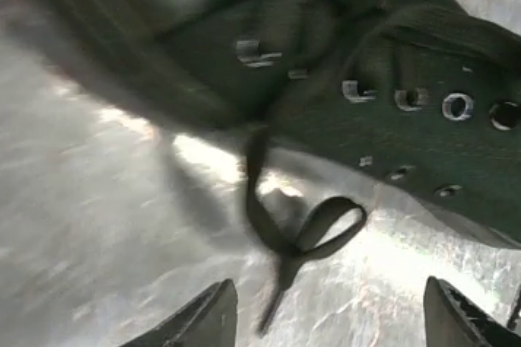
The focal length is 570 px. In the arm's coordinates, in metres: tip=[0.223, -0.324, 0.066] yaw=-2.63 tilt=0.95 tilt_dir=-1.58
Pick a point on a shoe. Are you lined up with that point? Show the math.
Shoe: at (257, 0)
Spot straight below the gripper: (233, 263)
Offset right in the picture ≈ -0.016 m (measured in the arm's xy plane; from this camera angle, the point appears right of the landing spot)
Offset up in the picture ≈ 0.073 m
Picture right, in the arm's axes = (cos(yaw), sin(yaw)) = (cos(-2.63), sin(-2.63)) = (-0.872, -0.490)
Picture up, in the arm's axes = (-sin(yaw), cos(yaw)) = (0.490, -0.872)
Move = offset right × picture right + offset up × picture up = -0.016 × (-0.872, -0.490) + 0.073 × (0.490, -0.872) = (0.050, -0.056) m
New position = tip + move = (0.223, -0.324) + (0.050, -0.056) = (0.273, -0.380) m
Length of the move = √(0.050² + (-0.056)²) = 0.075 m
Lined up (within 0.02 m)? 0.075 ≥ 0.02, so no
